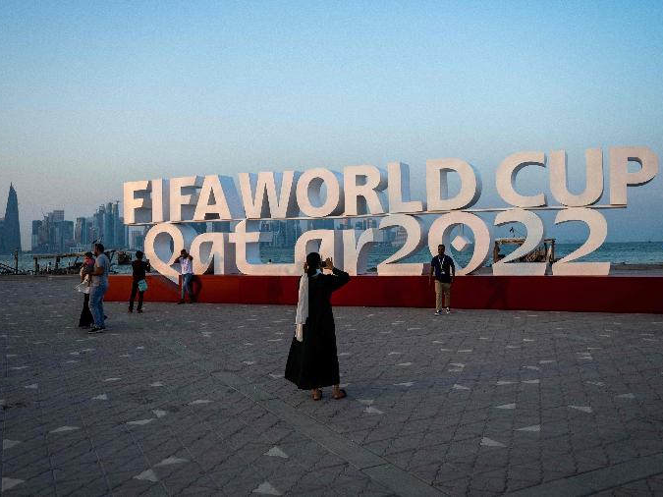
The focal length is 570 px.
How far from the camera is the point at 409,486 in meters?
4.05

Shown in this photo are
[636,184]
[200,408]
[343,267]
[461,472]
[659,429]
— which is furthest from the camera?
[343,267]

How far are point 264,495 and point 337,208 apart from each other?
1307 cm

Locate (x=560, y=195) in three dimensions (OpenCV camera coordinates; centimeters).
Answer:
(579, -133, 1437)

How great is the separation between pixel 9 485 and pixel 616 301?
44.2 ft

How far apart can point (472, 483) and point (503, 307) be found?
11.5 metres

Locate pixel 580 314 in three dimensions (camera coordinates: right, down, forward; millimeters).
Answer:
(6000, 1601, 13708)

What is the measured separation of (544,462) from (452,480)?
85 cm

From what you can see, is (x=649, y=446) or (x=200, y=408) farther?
(x=200, y=408)

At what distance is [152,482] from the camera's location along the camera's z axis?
4.25 meters

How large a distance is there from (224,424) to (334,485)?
1.89 meters

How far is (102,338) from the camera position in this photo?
11544 millimetres

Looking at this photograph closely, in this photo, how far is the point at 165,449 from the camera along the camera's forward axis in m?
4.97

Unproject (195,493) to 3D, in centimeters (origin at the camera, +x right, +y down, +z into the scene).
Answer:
(-96, 173, 403)

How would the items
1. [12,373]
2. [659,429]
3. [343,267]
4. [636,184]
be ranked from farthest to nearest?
1. [343,267]
2. [636,184]
3. [12,373]
4. [659,429]

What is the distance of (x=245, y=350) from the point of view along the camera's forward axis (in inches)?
387

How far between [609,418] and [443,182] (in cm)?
1079

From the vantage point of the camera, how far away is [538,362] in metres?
8.24

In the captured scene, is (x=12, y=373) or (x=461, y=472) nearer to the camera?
(x=461, y=472)

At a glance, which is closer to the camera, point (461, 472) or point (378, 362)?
point (461, 472)

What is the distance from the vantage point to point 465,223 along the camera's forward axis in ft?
50.2

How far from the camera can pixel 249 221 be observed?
18137 mm

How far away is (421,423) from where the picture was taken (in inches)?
218
